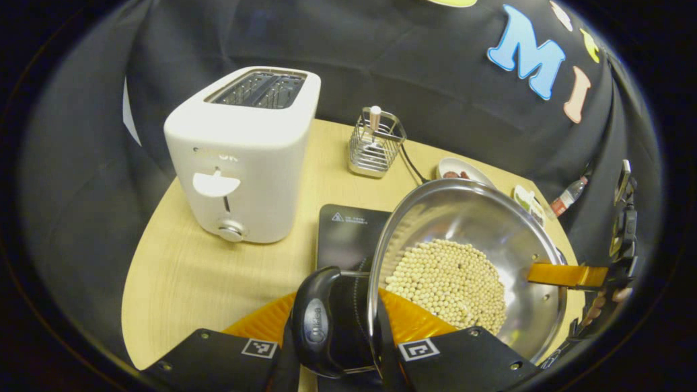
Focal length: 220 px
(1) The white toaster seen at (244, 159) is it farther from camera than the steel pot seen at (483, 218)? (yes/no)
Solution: no
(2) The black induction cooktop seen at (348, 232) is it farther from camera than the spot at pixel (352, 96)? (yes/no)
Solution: no
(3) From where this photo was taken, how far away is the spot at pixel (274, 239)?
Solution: about 25 centimeters
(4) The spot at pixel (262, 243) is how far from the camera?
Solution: about 25 centimeters
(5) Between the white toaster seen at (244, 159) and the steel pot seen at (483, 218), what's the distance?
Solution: about 28 centimeters
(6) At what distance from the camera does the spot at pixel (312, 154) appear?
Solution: about 42 centimeters
